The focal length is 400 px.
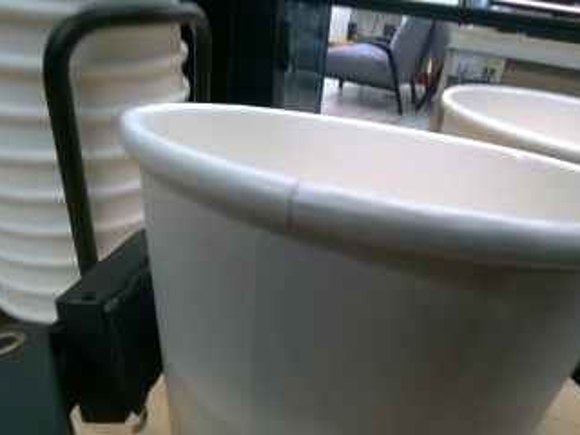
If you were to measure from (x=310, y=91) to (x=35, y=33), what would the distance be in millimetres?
1897

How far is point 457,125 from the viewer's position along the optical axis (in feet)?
0.375

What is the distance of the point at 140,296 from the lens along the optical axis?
0.070m

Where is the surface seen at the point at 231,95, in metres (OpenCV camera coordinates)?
(-0.222, -0.467, 1.523)

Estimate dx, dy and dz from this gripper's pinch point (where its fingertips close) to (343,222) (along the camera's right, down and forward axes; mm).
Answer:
(-12, -6, -72)

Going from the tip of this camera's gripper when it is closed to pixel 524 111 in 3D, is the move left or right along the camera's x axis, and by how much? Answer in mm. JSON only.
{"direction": "right", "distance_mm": 83}

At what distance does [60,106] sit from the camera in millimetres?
112

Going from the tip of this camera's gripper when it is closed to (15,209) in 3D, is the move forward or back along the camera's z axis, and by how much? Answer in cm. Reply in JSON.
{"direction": "forward", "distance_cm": 2.4}

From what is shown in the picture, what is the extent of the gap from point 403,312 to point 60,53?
10.9cm

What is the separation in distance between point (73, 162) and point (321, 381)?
10.6cm

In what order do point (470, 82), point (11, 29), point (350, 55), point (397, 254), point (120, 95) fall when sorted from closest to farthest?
point (397, 254), point (11, 29), point (120, 95), point (470, 82), point (350, 55)

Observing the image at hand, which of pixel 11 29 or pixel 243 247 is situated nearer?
pixel 243 247

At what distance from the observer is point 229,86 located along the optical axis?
1.502 m

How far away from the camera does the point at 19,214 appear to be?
136 millimetres

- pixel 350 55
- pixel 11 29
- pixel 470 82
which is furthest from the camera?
pixel 350 55

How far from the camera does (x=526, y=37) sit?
123.9 cm

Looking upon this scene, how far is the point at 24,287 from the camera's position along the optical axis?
15.2 cm

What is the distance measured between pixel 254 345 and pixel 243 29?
5.003ft

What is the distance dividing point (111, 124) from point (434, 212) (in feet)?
0.399

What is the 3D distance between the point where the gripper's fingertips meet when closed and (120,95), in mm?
86

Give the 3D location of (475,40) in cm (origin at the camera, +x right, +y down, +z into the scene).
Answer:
(62.2, -59.2, 126.7)

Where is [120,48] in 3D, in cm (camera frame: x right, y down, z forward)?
(-5.1, -5.1, 12.2)

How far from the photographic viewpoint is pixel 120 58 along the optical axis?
0.124m

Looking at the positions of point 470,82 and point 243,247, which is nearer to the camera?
point 243,247

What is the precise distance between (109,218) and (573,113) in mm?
188

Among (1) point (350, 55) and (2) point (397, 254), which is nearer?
(2) point (397, 254)

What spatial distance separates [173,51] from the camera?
14.1 centimetres
